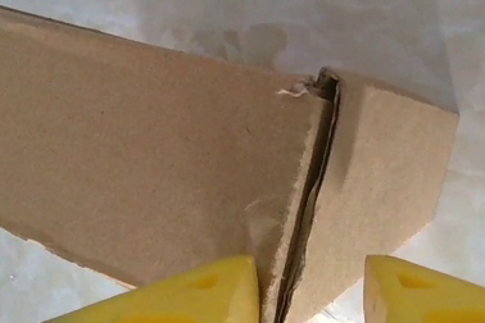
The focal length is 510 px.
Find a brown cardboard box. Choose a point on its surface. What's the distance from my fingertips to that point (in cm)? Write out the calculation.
Where the fingertips would meet: pixel (311, 280), depth ≈ 9.3 cm
Brown cardboard box: pixel (152, 162), depth ≈ 11.2 cm
Ahead = object depth − fingertip depth = 11.2 − 9.3 = 1.9 cm
Right of the fingertips ≈ -3.5 cm
Down from the fingertips ≈ -1.9 cm
Total distance = √(ahead² + right² + down²) = √(1.9² + (-3.5)² + (-1.9)²) = 4.4 cm
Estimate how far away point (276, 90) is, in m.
0.098
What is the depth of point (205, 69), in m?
0.105
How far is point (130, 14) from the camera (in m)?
0.309
